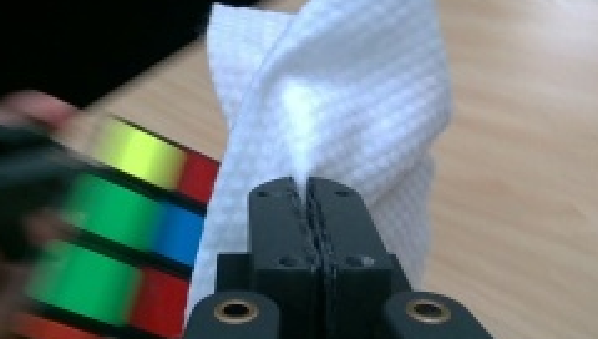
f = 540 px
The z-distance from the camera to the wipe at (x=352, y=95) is 0.127 metres.
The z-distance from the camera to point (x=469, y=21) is 0.490 metres.
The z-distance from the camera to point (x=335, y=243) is 0.082 metres.
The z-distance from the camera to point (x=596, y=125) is 0.345 metres.
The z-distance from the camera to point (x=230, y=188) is 0.115 metres.
